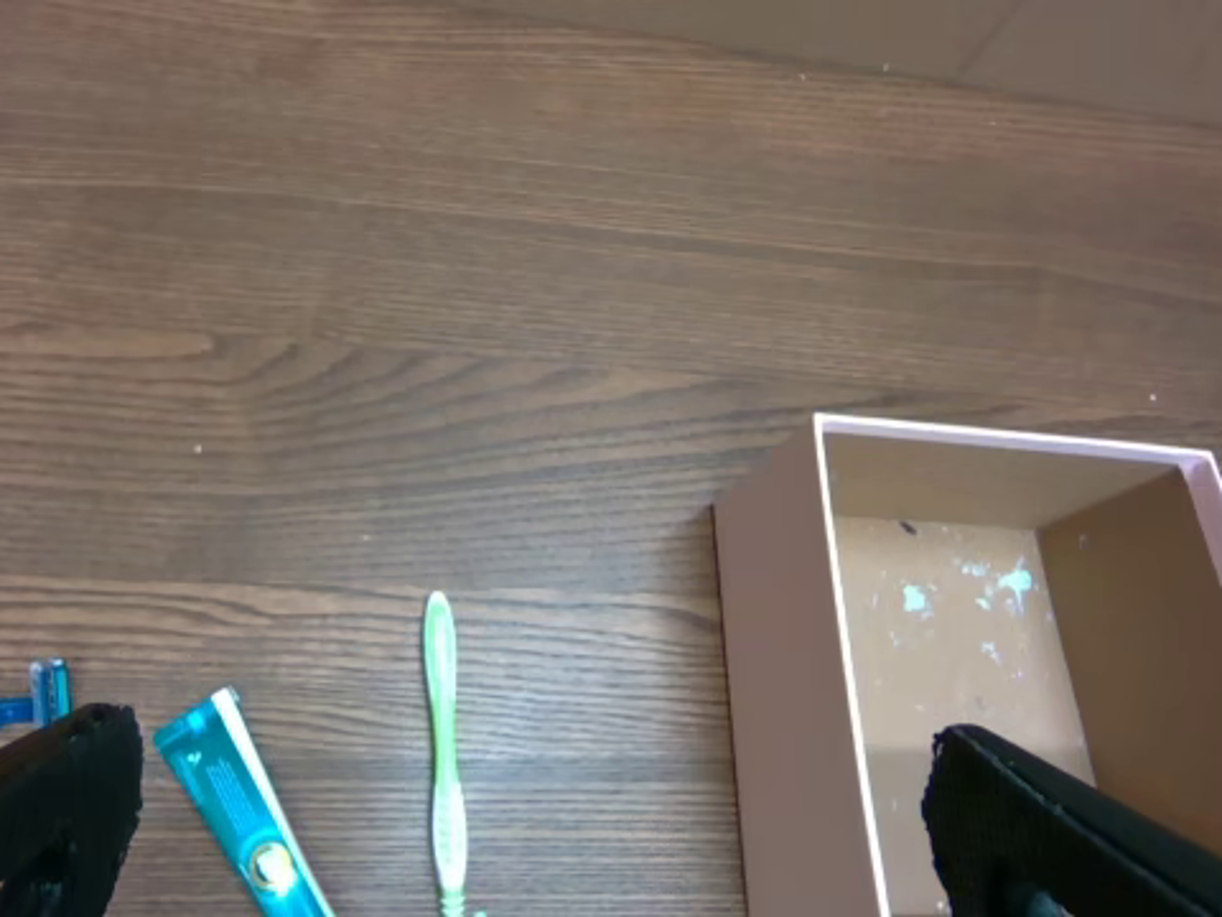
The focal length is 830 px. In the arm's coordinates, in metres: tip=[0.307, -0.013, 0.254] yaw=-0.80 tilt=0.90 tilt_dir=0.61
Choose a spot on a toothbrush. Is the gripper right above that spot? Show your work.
Toothbrush: at (451, 839)
Spot straight below the gripper: (399, 810)
Offset right in the picture ≈ 0.021 m
Offset up in the picture ≈ -0.010 m
Picture right, in the arm's axes = (cos(yaw), sin(yaw)) = (cos(-0.80), sin(-0.80)) = (0.697, -0.717)
Picture up, in the arm's axes = (-sin(yaw), cos(yaw)) = (0.717, 0.697)
Move = offset right * picture right + offset up * picture up = 0.021 * (0.697, -0.717) + (-0.010) * (0.717, 0.697) = (0.007, -0.022) m
Goal = tip + move = (0.307, -0.013) + (0.007, -0.022) = (0.314, -0.035) m
Distance to move = sqrt(0.007^2 + (-0.022)^2) = 0.023 m
Lined up (within 0.02 m)? 0.023 >= 0.02, so no
